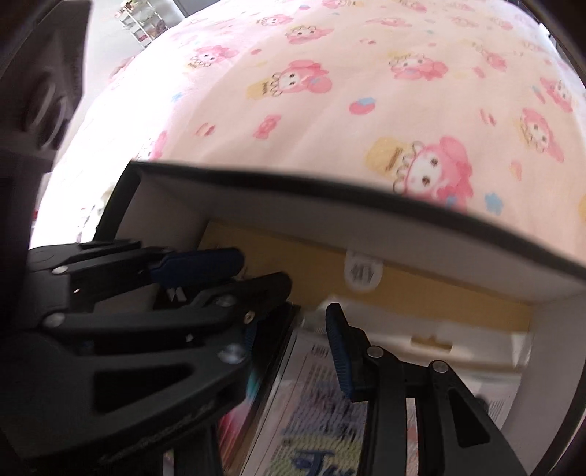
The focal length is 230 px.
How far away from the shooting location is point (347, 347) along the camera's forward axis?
83 mm

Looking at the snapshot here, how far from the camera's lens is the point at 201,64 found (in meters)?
0.286

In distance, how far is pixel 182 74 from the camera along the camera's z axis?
0.299 m

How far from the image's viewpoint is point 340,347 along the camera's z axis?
8.5 cm

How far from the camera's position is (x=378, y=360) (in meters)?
0.072

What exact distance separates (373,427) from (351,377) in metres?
0.024

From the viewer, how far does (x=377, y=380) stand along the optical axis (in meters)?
0.064

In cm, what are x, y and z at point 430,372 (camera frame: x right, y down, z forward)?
(5.3, 4.7, 6.4)

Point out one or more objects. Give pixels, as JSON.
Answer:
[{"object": "clear packet", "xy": [329, 421]}, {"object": "black container", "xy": [329, 190]}]

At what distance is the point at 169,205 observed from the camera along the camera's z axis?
138 mm

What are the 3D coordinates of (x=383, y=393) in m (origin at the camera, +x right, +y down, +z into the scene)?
(0.030, 0.046, 0.056)

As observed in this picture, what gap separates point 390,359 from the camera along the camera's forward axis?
0.072 metres
